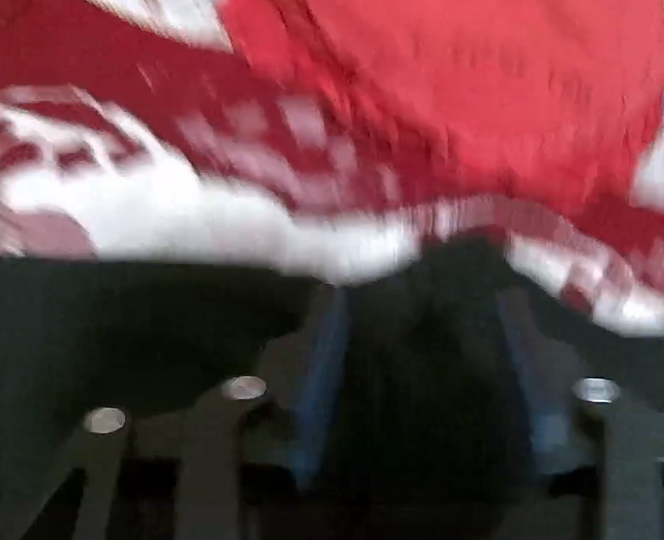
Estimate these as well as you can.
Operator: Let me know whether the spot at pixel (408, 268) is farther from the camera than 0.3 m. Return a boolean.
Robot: False
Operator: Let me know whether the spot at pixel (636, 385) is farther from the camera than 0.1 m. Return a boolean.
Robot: True
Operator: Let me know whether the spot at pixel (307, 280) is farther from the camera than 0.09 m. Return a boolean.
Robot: True
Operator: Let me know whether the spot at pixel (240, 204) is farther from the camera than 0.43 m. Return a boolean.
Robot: False
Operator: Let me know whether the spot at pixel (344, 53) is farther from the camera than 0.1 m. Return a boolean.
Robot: True
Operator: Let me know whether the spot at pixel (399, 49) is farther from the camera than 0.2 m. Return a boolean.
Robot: True
